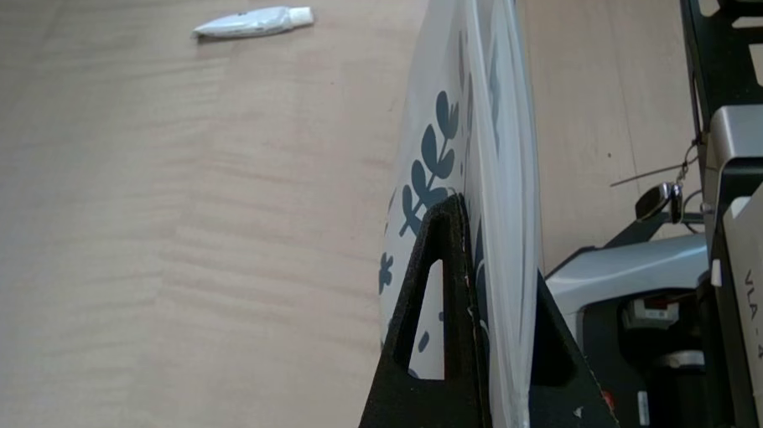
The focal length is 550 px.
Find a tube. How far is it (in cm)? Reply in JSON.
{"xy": [254, 22], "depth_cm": 32.3}
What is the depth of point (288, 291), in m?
0.251
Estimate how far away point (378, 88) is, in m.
0.302
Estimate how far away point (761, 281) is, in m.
0.359
